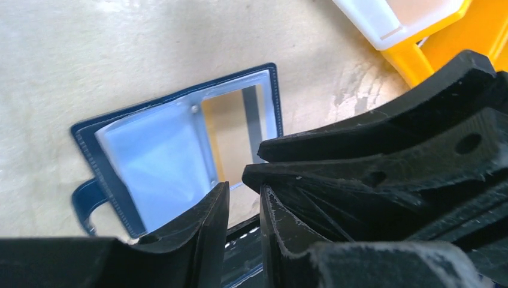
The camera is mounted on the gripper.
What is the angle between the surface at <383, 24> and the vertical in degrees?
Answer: 51
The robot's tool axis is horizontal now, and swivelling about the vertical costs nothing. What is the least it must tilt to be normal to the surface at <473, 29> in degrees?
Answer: 0
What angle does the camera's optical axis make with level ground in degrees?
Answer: 50
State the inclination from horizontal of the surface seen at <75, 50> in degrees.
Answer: 0
